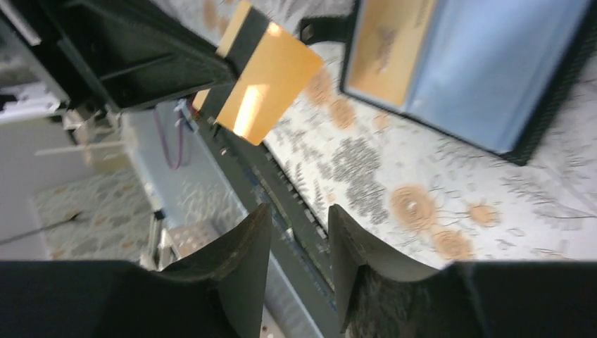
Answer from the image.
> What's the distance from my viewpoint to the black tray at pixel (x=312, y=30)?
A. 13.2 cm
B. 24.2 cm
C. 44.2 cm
B. 24.2 cm
